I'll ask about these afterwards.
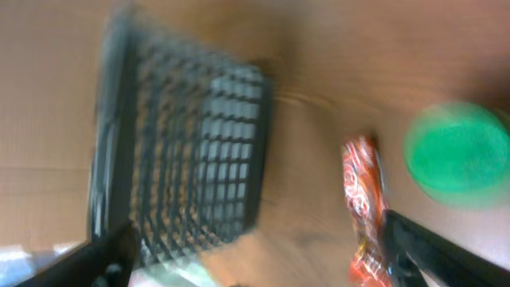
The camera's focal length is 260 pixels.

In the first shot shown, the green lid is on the right.
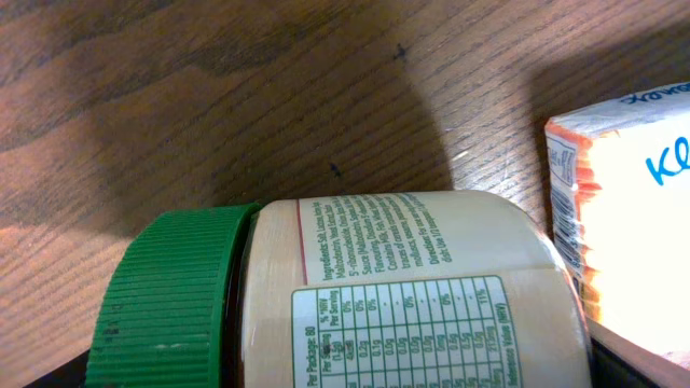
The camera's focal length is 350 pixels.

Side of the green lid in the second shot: left.
